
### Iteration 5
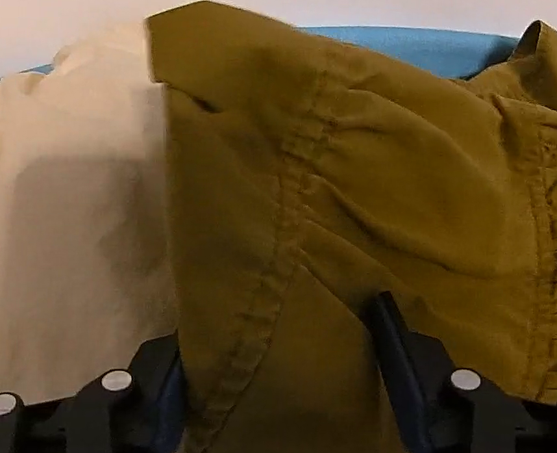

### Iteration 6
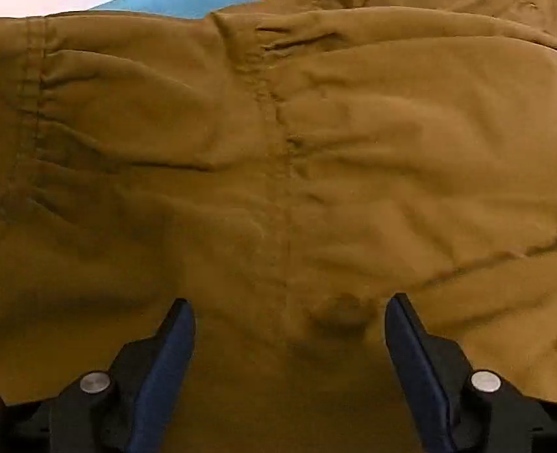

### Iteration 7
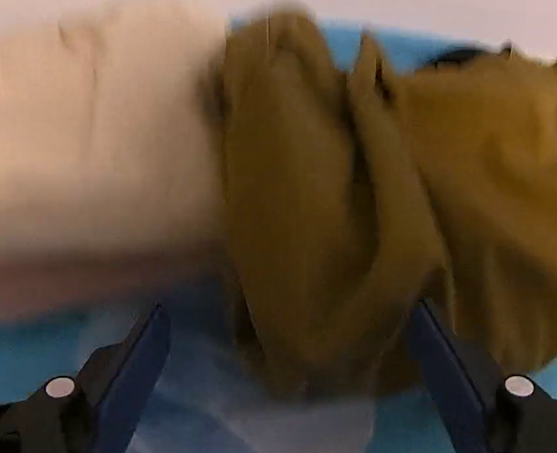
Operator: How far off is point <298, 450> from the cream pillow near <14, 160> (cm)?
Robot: 19.6 cm.
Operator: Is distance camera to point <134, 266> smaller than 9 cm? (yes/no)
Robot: No.
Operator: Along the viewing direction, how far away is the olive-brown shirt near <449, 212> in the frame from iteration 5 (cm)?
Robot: 13.0 cm.
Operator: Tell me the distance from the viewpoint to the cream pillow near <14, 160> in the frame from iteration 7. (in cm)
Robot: 16.3 cm.
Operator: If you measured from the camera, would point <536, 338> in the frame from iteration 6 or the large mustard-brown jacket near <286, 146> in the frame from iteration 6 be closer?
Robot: Point <536, 338> in the frame from iteration 6.
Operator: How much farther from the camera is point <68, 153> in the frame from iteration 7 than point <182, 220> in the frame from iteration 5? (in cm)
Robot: 6.2 cm.
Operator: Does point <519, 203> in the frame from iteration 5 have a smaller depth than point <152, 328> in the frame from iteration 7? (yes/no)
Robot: No.
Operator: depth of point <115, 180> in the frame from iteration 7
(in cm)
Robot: 17.2 cm.
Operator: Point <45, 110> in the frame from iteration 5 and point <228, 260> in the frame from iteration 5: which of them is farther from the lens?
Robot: Point <45, 110> in the frame from iteration 5.
